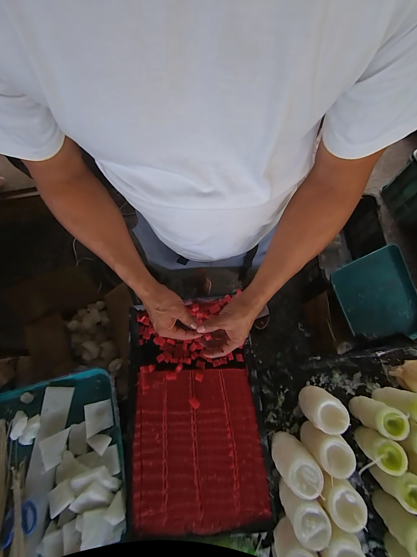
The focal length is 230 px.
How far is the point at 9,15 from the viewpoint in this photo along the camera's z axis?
5.38 inches

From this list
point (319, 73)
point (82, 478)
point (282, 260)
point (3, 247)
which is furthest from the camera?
point (3, 247)

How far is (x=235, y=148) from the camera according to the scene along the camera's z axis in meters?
0.217

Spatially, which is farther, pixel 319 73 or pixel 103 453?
pixel 103 453

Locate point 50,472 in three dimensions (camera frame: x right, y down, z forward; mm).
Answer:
(-339, 415, 487)

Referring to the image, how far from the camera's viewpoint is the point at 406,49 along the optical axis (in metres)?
0.163

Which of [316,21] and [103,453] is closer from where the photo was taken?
[316,21]

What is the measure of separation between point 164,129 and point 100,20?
75mm

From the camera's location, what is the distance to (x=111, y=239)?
405 millimetres

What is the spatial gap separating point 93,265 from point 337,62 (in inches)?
57.91

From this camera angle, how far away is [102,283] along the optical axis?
4.489ft

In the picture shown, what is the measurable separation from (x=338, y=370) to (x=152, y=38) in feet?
2.123

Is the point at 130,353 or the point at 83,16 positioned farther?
the point at 130,353

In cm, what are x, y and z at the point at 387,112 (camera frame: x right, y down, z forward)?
(16.7, -15.4, 21.2)

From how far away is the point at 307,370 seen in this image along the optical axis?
552 millimetres

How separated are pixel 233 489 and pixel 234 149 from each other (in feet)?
2.003

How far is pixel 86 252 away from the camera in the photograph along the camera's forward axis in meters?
1.435

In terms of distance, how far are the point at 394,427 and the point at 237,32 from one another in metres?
0.602

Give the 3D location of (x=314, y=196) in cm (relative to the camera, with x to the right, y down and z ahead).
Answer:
(15.6, -12.1, 33.5)

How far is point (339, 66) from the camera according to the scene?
0.531 feet

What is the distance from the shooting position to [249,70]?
15.9cm

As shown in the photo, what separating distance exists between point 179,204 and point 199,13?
16.2 centimetres

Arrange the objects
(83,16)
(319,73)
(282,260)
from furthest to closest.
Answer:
(282,260) → (319,73) → (83,16)
